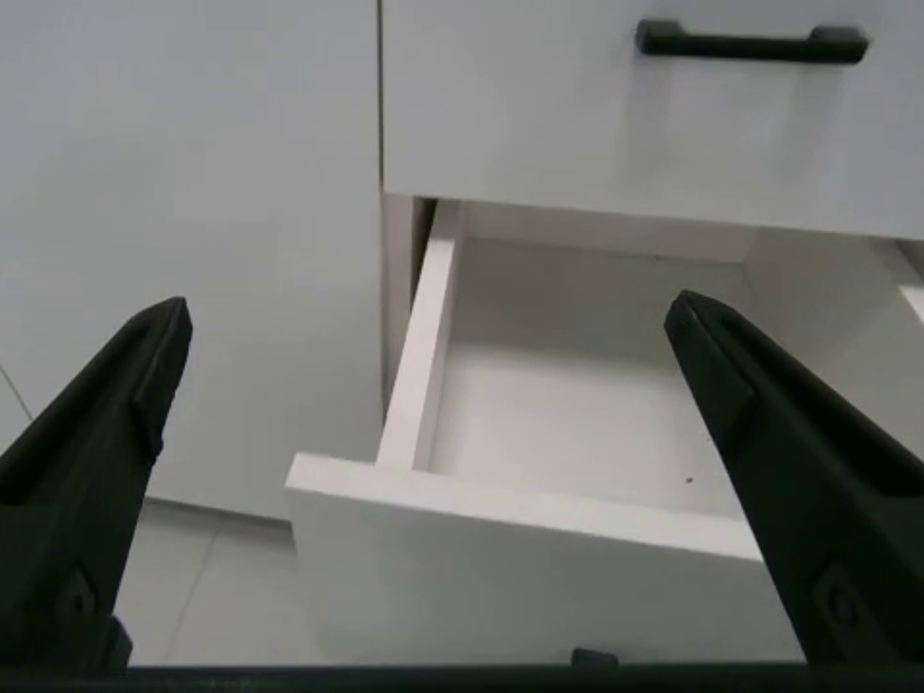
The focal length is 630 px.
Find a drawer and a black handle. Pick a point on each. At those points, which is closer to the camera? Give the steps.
Drawer: at (538, 536), depth ≈ 24.2 cm
Black handle: at (834, 47), depth ≈ 29.3 cm
Comparison: 24.2 < 29.3
Answer: drawer
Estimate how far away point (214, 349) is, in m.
0.51
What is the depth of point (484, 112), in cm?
35.6
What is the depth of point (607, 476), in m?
0.45
